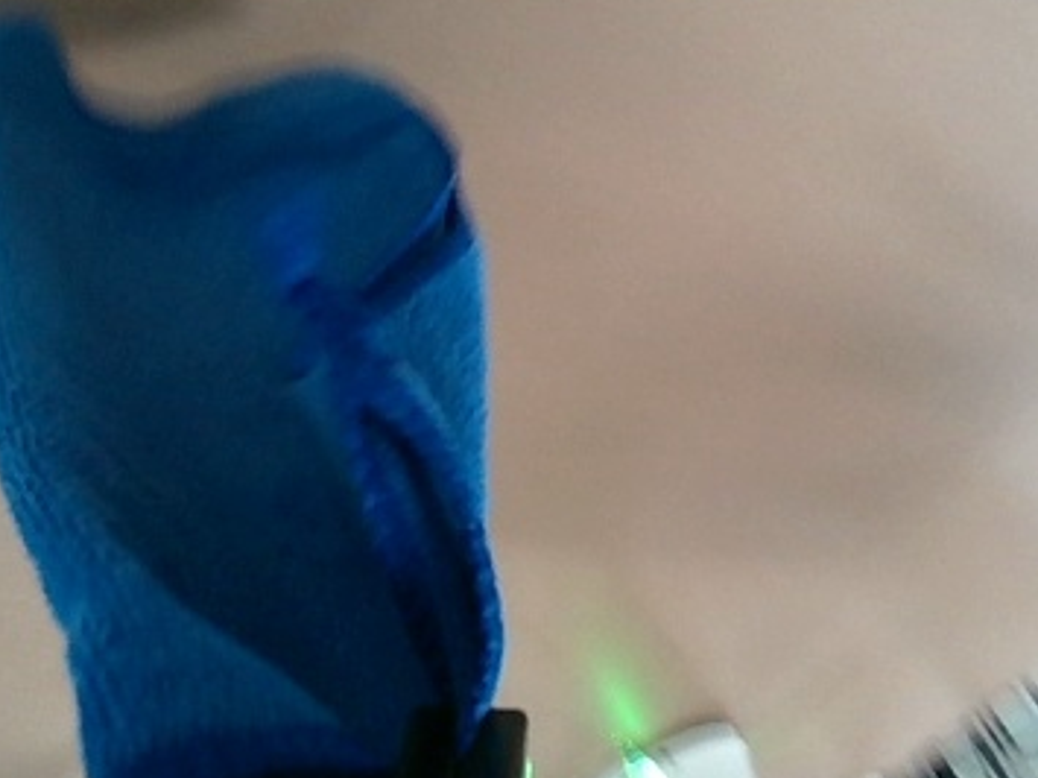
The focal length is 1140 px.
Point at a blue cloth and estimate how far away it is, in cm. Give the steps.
Location: (223, 296)
Opposite edges: (1, 472), (482, 388)
Apparent size = √((482 − 1)² + (472 − 388)²) = 488 px
True size ≈ 8.0 cm
Depth = focal length × true size / apparent size = 1140 × 8.0 / 488 = 18.7 cm
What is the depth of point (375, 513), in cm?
16.7
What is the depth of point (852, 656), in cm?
118.7
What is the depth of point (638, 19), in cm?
46.7
